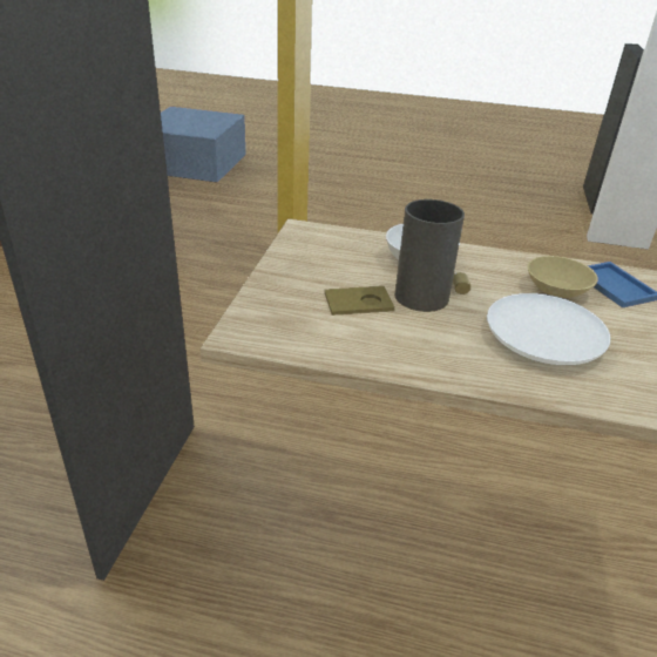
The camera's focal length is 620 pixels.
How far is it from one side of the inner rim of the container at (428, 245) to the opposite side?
approximately 9.4 cm
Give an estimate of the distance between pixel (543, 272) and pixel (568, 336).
approximately 20.5 cm
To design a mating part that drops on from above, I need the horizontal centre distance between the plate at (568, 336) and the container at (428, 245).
approximately 22.8 cm
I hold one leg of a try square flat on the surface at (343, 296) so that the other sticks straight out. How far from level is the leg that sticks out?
approximately 90 deg
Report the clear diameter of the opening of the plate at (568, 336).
approximately 19.6 cm
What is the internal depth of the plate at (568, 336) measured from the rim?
approximately 2.1 cm
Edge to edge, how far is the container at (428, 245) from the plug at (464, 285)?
approximately 1.4 cm
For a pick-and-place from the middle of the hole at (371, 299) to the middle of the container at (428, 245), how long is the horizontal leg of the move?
approximately 10.1 cm
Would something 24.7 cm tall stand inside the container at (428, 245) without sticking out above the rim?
nope
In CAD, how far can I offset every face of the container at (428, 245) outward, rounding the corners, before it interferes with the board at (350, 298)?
approximately 1.3 cm
